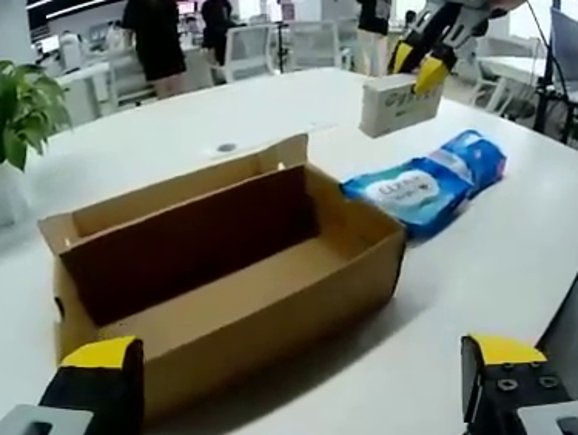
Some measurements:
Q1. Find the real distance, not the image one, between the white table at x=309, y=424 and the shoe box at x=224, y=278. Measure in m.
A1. 0.182 meters

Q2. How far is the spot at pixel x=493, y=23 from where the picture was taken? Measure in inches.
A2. 142.3 inches

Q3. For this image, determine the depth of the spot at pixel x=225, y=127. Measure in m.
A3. 0.742 meters

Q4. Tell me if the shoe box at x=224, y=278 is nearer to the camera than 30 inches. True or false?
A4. true

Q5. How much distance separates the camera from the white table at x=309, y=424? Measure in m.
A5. 0.215 meters

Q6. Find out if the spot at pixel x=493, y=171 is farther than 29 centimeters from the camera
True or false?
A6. true

